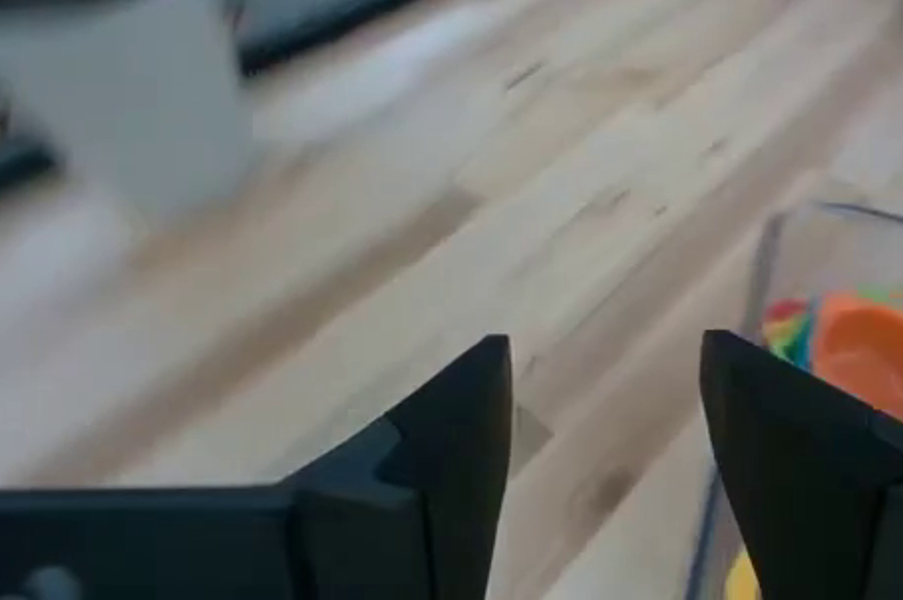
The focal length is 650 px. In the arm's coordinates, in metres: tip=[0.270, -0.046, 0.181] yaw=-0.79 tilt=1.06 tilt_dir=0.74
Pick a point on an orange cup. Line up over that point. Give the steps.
Orange cup: pixel (888, 362)
Where the gripper would land: below the picture
Offset right in the picture ≈ 0.141 m
Offset up in the picture ≈ 0.078 m
Picture right, in the arm's axes = (cos(yaw), sin(yaw)) = (cos(-0.79), sin(-0.79)) = (0.704, -0.710)
Picture up, in the arm's axes = (-sin(yaw), cos(yaw)) = (0.710, 0.704)
Move = offset right * picture right + offset up * picture up = 0.141 * (0.704, -0.710) + 0.078 * (0.710, 0.704) = (0.155, -0.045) m
New position = tip + move = (0.270, -0.046) + (0.155, -0.045) = (0.425, -0.091) m
Distance to move = sqrt(0.155^2 + (-0.045)^2) = 0.161 m
Lined up before the move (within 0.02 m)? 0.161 >= 0.02, so no
